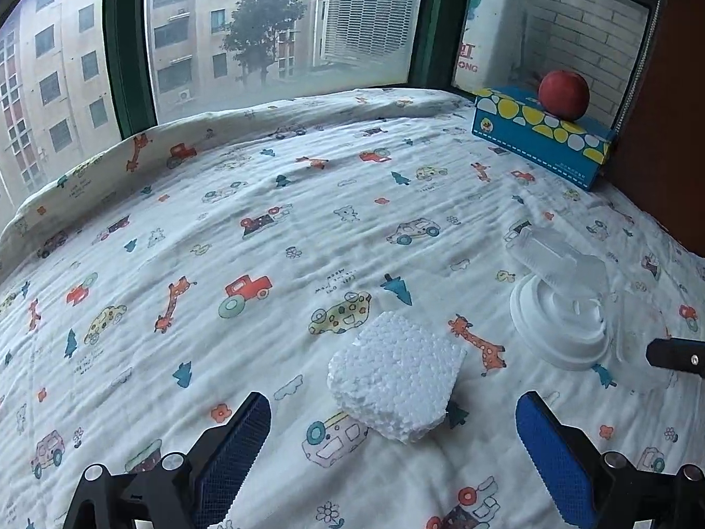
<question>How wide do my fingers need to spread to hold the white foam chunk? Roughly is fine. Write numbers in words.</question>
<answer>Six centimetres.</answer>
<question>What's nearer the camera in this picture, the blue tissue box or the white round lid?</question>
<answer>The white round lid.</answer>
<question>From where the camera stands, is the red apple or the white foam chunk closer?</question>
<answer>The white foam chunk.</answer>
